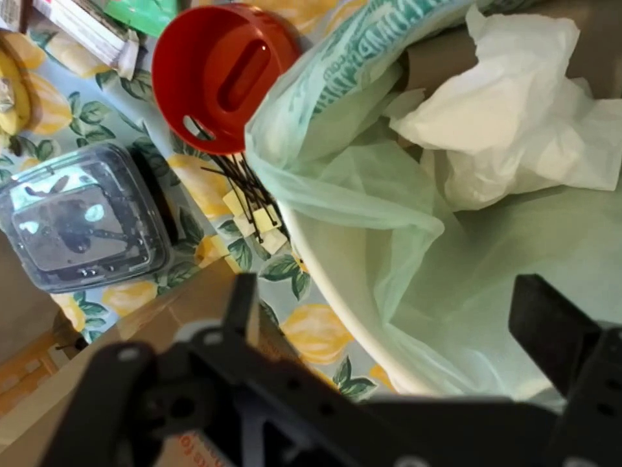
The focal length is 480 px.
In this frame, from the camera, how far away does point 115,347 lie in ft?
0.349

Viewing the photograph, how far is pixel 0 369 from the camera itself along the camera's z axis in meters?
1.125

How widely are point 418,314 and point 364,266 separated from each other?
0.128ft

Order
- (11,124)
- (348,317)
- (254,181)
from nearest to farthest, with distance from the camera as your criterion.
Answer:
(348,317), (254,181), (11,124)

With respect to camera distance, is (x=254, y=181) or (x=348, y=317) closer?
(x=348, y=317)

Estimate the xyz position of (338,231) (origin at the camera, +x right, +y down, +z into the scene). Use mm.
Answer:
(15, -1, 259)

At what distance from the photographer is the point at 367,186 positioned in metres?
0.262

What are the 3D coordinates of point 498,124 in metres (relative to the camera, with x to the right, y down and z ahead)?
(0.102, -0.059, 0.263)

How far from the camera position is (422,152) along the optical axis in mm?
375

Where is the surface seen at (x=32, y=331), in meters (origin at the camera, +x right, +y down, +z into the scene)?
(-0.871, 0.308, 1.469)

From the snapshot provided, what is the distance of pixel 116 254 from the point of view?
20.32 inches

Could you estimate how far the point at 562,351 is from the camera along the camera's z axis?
133mm

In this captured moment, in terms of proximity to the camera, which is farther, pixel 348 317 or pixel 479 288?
pixel 479 288

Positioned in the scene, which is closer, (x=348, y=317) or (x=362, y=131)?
(x=348, y=317)

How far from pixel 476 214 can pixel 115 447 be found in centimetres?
33.0

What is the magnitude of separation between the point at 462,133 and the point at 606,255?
0.097m

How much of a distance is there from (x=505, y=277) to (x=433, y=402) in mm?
190

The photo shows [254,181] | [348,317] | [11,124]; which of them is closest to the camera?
[348,317]

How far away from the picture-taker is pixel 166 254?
0.511 metres

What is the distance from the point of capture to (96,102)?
0.521m

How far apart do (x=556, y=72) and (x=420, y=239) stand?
0.115 meters

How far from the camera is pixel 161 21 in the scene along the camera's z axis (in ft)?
1.466

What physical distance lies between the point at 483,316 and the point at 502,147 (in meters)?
0.096
